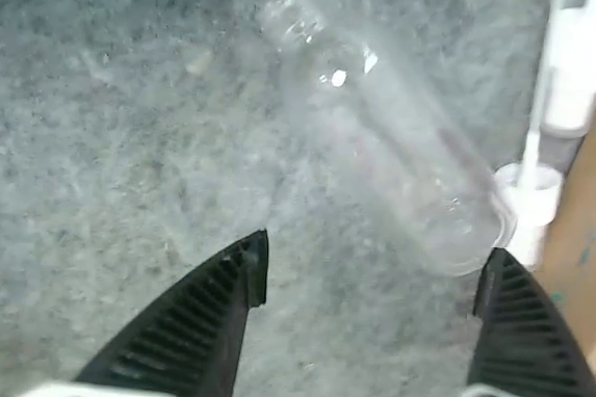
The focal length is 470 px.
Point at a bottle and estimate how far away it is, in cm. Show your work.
Pixel: (364, 105)
Endpoints: (337, 164), (428, 91)
Span in the image = √((428 - 337)² + (164 - 91)²) = 117 px
Real span ≈ 4.5 cm
Distance from the camera = focal length × real span / span in the image = 470 × 4.5 / 117 = 18.1 cm
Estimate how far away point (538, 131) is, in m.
0.19
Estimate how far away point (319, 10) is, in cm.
16.6
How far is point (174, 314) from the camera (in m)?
0.09
